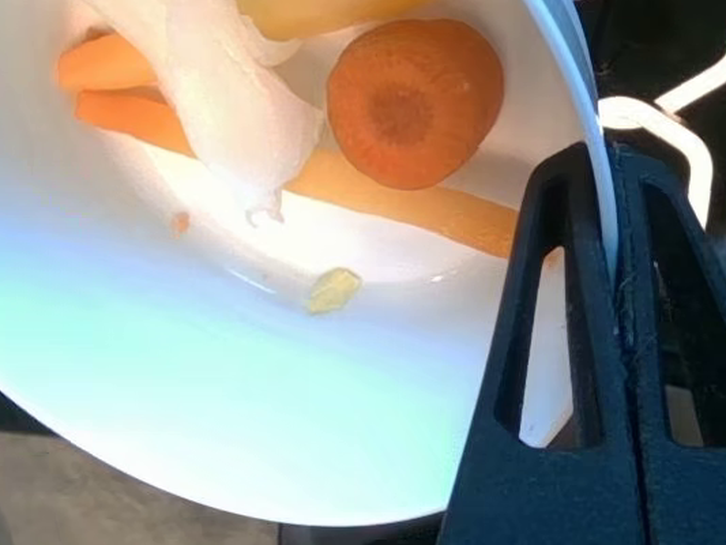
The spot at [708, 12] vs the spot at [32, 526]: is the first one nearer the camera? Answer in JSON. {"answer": true}
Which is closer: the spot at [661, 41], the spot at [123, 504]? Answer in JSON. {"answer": "spot at [661, 41]"}
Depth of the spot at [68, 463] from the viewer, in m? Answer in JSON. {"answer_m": 1.21}
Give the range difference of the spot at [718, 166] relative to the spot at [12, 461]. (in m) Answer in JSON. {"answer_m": -0.96}
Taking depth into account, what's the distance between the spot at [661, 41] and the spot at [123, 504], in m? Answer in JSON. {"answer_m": 1.09}
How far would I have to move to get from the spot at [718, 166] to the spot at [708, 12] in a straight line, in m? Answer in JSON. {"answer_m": 0.05}
